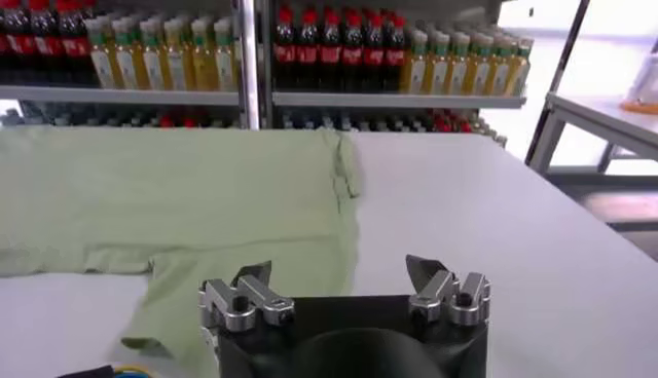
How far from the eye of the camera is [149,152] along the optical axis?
52.3cm

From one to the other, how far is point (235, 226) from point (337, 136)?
11.65 inches

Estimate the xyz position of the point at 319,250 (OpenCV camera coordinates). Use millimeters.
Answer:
(-14, 59, 352)

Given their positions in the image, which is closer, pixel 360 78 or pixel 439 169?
pixel 439 169

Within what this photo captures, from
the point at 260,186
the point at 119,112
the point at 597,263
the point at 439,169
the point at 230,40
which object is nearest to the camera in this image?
the point at 597,263

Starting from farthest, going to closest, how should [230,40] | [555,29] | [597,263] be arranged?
[555,29] → [230,40] → [597,263]

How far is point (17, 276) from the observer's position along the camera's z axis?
0.987ft

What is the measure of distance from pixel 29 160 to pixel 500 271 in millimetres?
626

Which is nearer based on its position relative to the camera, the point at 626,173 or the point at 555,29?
the point at 555,29

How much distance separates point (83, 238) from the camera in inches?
13.64

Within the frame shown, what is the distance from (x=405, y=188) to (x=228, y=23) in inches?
34.35

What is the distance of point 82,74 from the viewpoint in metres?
1.038

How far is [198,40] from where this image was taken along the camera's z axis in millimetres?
1025

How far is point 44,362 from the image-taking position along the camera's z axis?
0.236 m

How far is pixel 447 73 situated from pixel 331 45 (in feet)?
1.309

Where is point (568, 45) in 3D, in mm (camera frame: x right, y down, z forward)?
(715, -448, 1026)

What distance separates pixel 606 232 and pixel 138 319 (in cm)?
50.8

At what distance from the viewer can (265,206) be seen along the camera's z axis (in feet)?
1.356

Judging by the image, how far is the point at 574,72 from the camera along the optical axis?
1.785 meters

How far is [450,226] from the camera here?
0.404 meters

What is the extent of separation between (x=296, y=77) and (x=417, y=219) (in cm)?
83.4

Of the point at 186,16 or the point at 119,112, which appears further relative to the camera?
the point at 119,112

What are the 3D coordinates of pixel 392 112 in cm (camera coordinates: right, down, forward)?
(24.8, -33.7, 142.2)
